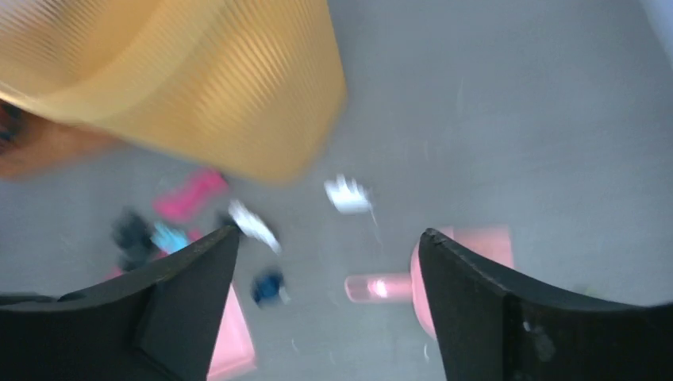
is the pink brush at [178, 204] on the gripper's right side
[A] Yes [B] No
B
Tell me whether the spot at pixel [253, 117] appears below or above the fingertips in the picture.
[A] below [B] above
B
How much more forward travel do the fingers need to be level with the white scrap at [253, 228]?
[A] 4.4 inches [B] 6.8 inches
B
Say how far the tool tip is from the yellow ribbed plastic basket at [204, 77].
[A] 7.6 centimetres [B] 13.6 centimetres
B
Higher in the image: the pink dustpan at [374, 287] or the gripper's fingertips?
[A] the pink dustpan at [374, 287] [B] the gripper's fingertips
B
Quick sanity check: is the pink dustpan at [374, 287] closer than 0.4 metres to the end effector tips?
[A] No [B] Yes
B
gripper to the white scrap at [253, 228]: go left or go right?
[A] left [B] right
A
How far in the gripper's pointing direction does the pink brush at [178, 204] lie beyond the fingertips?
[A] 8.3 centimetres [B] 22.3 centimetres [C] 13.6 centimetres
B
